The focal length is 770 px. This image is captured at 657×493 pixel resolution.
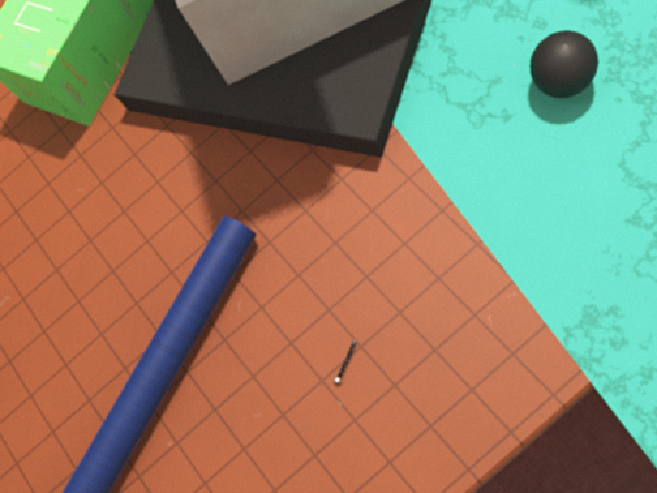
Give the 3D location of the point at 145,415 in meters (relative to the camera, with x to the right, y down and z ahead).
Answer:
(-0.112, 0.103, 0.464)

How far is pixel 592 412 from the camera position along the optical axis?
1.240 m

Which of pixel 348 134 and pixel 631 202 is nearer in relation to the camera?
pixel 631 202

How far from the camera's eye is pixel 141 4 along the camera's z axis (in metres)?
0.578

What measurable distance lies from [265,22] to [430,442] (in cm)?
27.4

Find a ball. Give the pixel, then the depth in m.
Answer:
(563, 64), 0.458 m

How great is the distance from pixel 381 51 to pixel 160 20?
16.8cm

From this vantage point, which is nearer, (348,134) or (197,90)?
(348,134)

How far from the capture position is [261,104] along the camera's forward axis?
0.513 meters

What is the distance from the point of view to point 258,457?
1.501ft

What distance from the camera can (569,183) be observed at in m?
0.472

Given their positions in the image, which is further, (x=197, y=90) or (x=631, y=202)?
(x=197, y=90)

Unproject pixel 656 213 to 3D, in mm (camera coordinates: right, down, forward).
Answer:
(189, -19, 453)

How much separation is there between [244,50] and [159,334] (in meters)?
0.190

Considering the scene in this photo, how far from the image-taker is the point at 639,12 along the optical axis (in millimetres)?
499

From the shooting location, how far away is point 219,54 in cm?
49.4

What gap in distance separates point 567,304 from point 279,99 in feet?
0.733

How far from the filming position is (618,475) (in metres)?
1.200
